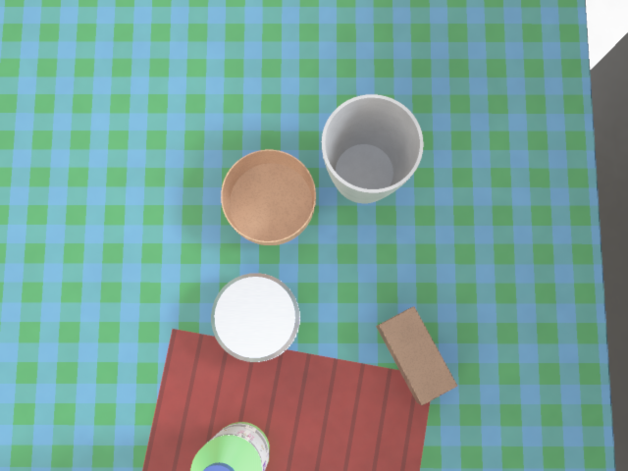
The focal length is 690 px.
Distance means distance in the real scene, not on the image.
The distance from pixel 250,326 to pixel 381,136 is 0.229 metres.
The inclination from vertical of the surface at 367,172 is 90 deg.
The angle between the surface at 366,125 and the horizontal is 83 deg.
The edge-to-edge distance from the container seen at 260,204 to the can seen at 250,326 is 0.029 metres.
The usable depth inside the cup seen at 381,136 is 0.104 metres.
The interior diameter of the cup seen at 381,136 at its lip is 0.084 metres.
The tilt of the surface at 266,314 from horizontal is 0 deg.
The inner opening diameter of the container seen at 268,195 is 0.090 metres.
